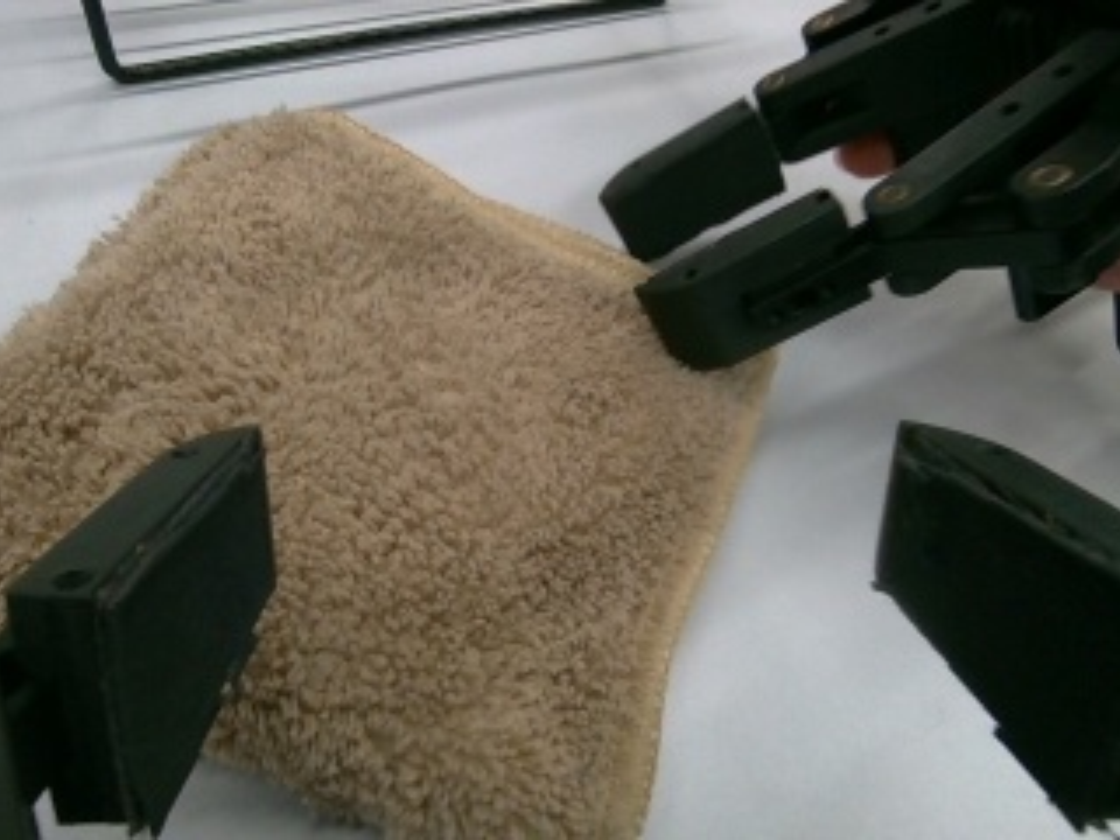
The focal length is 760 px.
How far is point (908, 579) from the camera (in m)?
0.090
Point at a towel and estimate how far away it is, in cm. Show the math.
Pixel: (351, 474)
Edge pixels: (22, 316), (681, 625)
Size in pixels = √((681 - 22)² + (625 - 316)²) = 728 px
Physical size ≈ 12.6 cm
Depth = focal length × physical size / size in pixels = 760 × 12.6 / 728 = 13.2 cm
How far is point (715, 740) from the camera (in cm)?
13.6
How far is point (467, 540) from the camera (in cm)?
12.0
